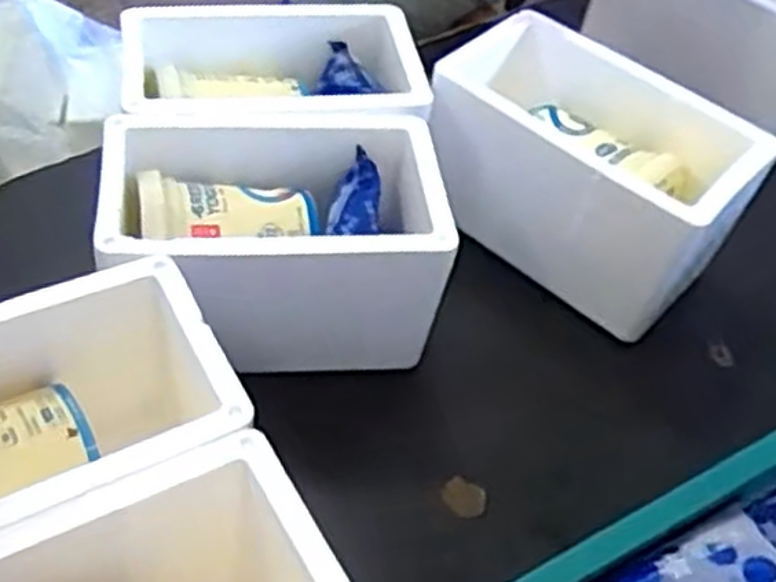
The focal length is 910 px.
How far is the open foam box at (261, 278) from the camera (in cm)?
73.1
